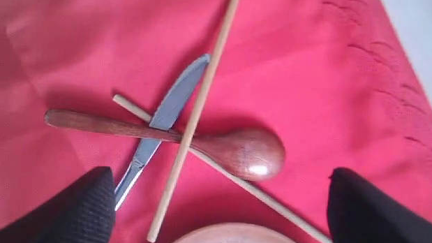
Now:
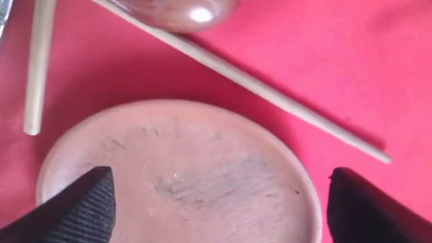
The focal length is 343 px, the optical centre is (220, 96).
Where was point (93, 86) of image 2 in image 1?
[188, 213]
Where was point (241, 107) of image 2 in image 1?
[285, 231]
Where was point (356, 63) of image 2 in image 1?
hidden
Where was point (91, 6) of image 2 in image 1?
[198, 163]
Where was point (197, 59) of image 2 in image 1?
[259, 197]
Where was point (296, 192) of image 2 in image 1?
out of view
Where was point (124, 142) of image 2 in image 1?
out of view
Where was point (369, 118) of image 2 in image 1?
out of view
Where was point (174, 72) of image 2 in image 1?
[243, 205]
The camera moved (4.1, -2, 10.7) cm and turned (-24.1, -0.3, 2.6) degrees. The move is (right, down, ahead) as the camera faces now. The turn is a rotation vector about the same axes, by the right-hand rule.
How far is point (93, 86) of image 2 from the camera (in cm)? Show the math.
Same point in image 1: (188, 213)
Lens distortion: small
With the camera's turn undone = (188, 213) rotated by (24.1, 0.3, -2.6) degrees = (193, 66)
Disparity in x = 193 − 93 = 100 px
Pixels from centre = 193 − 220 = -27 px
Depth = (focal length × move right − pixels from centre × move ahead) ÷ disparity = (343 × 4.1 − (-27) × 10.7) ÷ 100 = (1406.3 − (-288.9)) ÷ 100 = 1695.2 ÷ 100 = 17.0 cm
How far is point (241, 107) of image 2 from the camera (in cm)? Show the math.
Same point in image 1: (285, 231)
Lens distortion: small
With the camera's turn undone = (285, 231) rotated by (24.1, 0.3, -2.6) degrees = (285, 78)
Disparity in x = 285 − 241 = 44 px
Pixels from centre = 285 − 220 = 65 px
Depth = (focal length × move right − pixels from centre × move ahead) ÷ disparity = (343 × 4.1 − 65 × 10.7) ÷ 44 = (1406.3 − 695.5) ÷ 44 = 710.8 ÷ 44 = 16.2 cm
